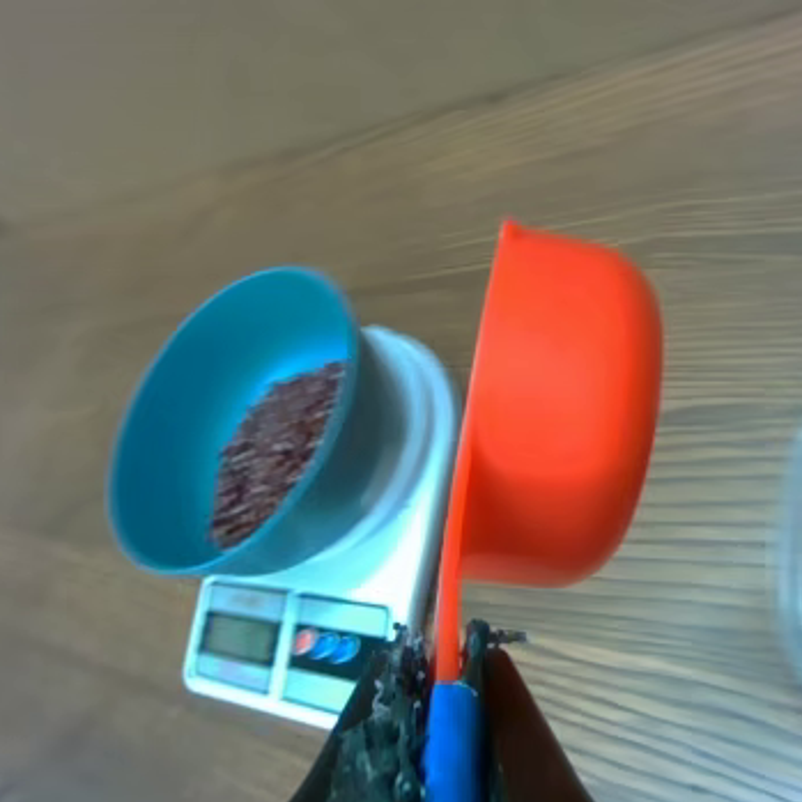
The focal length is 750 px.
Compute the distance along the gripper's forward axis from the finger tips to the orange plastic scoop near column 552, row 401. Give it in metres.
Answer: about 0.034 m
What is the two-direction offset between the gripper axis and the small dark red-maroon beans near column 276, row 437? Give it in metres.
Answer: left 0.108 m, down 0.117 m
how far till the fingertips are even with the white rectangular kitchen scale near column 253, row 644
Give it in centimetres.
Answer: about 24.9 cm
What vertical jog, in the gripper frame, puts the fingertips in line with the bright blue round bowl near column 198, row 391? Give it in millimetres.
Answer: down 102 mm
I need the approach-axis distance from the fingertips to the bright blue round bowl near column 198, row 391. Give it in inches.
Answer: about 13.2 in
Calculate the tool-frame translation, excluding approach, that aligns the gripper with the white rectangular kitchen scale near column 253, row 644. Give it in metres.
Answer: left 0.118 m, down 0.218 m
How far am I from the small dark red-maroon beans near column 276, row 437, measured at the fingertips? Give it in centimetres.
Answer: about 34.2 cm
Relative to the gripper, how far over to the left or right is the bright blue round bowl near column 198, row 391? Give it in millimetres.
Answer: left 160 mm
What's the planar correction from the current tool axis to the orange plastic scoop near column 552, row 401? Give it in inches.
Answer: right 0.5 in, up 1.0 in
